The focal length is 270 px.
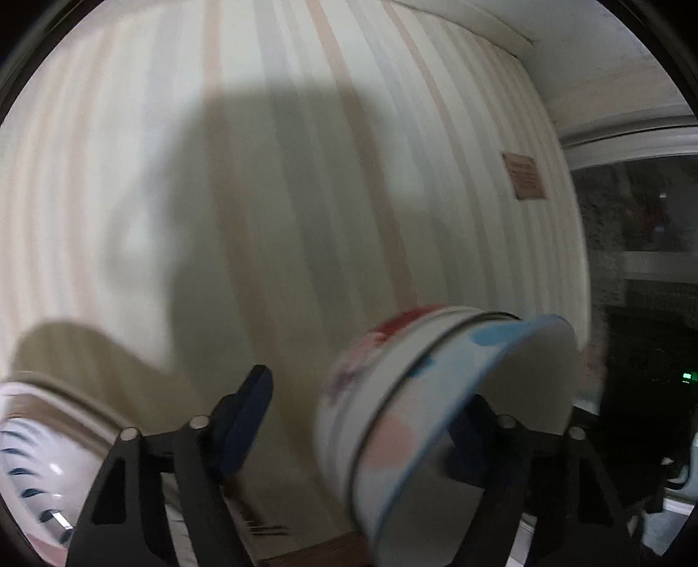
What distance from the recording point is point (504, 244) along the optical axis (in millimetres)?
214

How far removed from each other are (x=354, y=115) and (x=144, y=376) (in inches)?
8.32

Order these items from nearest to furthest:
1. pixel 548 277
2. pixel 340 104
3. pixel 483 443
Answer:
pixel 483 443 < pixel 340 104 < pixel 548 277

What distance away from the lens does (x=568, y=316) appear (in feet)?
0.950

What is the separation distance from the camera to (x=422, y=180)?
174 mm

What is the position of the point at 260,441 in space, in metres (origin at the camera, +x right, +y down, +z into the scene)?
(-0.055, 0.090, 0.142)

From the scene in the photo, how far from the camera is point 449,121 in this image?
0.601 ft

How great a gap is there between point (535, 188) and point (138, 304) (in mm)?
382

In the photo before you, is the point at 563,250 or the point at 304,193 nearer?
the point at 304,193

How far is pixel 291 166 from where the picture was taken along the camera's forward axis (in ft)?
0.457

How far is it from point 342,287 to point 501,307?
0.515 feet

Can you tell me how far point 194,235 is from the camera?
0.123 metres

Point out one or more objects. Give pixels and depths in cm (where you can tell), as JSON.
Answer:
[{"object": "glass door", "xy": [633, 218]}, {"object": "brown label", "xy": [524, 175], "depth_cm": 22.9}, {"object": "striped counter", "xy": [306, 175], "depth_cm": 14.3}]

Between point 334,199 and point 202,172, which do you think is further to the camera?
point 334,199

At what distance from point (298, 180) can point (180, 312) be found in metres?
0.099

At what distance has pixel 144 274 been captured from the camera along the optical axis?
113 mm

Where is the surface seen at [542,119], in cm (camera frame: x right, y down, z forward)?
(29.9, -27.5, 25.7)

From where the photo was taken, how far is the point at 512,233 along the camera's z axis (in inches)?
8.63
